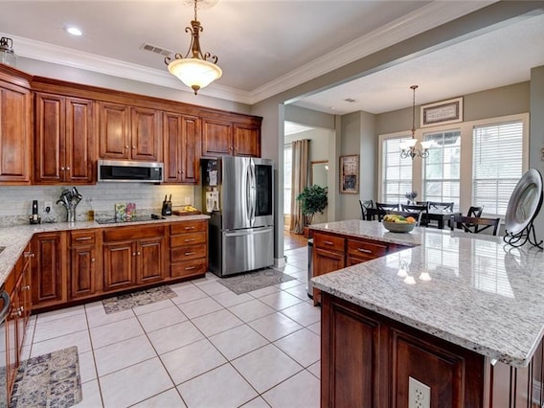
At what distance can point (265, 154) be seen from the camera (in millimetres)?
5042

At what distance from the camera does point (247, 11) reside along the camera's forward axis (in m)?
2.76

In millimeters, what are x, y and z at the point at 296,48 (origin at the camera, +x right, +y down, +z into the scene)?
(295, -1901, 3522)

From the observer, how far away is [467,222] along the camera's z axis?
9.86 ft

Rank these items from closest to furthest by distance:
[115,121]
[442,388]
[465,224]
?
1. [442,388]
2. [465,224]
3. [115,121]

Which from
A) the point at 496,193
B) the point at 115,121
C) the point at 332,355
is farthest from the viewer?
the point at 496,193

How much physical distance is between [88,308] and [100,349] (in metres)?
0.99

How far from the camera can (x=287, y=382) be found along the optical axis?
2.06 m

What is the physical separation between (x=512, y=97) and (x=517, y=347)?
5.94 m

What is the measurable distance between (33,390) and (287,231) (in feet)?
23.7

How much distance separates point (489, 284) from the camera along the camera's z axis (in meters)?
1.30

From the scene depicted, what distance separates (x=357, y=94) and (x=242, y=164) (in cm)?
283

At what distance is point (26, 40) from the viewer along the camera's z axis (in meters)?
3.21

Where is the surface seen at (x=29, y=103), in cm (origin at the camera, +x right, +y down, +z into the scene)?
(-264, -109, 309)

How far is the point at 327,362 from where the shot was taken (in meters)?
1.31

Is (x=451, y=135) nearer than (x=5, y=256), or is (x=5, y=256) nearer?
(x=5, y=256)

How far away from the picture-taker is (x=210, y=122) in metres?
4.53

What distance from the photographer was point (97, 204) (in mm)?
3880

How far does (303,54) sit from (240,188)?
198 cm

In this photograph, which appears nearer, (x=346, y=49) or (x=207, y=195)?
(x=346, y=49)

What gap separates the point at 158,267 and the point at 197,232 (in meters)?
0.71

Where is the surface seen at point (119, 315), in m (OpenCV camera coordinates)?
(-1.64, 1.20, 3.06)

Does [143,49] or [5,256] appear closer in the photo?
[5,256]
